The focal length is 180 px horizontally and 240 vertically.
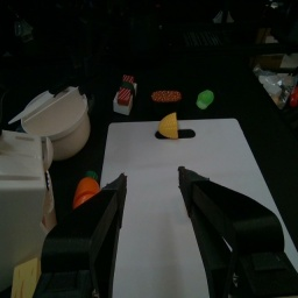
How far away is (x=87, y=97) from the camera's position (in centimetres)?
33.0

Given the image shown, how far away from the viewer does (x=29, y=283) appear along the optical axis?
18.6 cm

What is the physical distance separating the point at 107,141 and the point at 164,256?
179 millimetres

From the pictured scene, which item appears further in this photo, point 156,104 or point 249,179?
point 156,104

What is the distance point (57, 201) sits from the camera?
264 millimetres

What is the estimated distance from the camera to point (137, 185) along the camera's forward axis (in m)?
0.277

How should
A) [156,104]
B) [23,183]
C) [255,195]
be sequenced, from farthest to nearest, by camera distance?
[156,104], [255,195], [23,183]

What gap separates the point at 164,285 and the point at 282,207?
0.606 ft

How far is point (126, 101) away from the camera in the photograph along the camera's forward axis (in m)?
0.357

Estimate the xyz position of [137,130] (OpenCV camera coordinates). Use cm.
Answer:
(-2.2, -2.7, 34.2)

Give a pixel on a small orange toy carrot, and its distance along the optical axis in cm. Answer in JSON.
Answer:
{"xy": [85, 190], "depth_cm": 24.2}

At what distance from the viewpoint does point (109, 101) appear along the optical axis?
0.393 m

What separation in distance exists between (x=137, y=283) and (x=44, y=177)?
0.434ft

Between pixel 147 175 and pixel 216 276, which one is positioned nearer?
pixel 216 276

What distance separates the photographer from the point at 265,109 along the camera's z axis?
0.373 metres

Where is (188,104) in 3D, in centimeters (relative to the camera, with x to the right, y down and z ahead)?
(8.3, -7.3, 38.4)

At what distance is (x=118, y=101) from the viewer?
360 millimetres

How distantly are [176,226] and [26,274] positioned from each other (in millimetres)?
174
